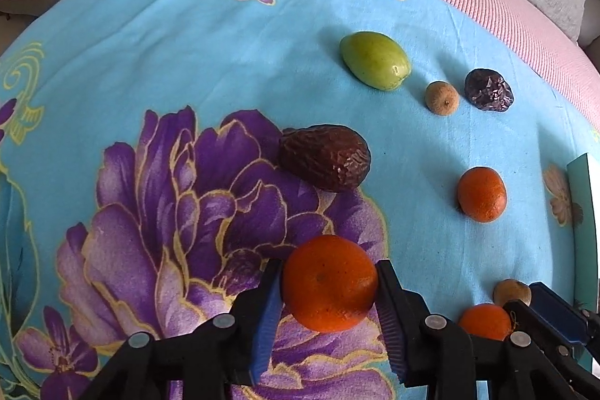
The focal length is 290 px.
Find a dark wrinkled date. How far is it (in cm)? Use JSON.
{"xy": [487, 90], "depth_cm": 19.8}
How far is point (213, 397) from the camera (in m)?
0.050
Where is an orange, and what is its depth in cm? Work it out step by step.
Location: (330, 280)
Endpoints: (282, 284), (377, 284)
Span in the image = 377 - 282 = 95 px
Physical span ~ 3.7 cm
Depth = focal length * physical span / span in the image = 290 * 3.7 / 95 = 11.3 cm
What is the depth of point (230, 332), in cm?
7.4
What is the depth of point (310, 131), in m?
0.132
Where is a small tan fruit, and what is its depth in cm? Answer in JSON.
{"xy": [508, 289], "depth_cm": 14.5}
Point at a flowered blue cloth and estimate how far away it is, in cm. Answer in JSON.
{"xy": [117, 191], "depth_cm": 11.4}
